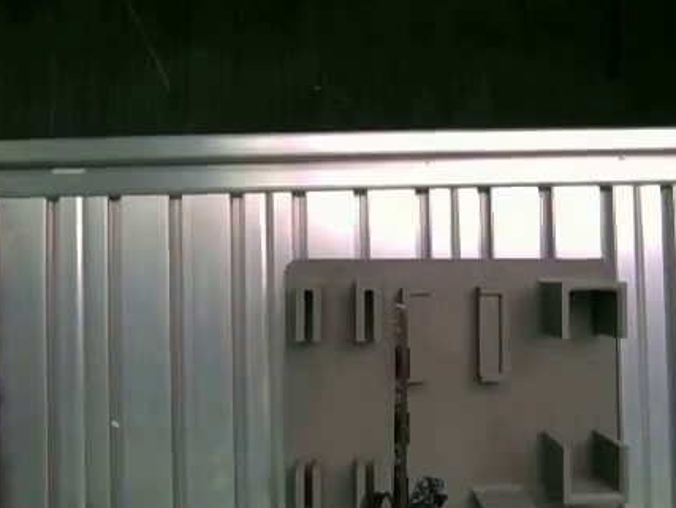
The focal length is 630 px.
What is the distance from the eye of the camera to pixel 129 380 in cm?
39.9

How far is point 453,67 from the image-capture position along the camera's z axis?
118.0 cm

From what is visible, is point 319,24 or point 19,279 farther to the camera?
point 319,24

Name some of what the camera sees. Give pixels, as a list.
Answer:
- ram (399,386)

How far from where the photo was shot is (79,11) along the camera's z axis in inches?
47.15

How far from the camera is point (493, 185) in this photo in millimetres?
400

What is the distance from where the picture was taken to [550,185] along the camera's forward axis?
0.400 meters

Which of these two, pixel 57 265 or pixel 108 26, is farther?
pixel 108 26

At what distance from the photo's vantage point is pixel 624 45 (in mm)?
1185

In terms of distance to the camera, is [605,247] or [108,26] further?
[108,26]

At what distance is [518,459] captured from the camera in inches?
15.18

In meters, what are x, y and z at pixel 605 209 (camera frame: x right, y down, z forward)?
(0.172, -0.029, 0.398)

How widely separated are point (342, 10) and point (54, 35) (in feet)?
1.795

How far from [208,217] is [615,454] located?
28.4 cm

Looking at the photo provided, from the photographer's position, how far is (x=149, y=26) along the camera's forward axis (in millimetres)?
1192

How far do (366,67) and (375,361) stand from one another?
89.5cm

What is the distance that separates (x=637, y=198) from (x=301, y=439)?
263mm

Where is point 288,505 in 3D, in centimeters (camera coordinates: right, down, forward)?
(-3.0, 15.6, 38.8)
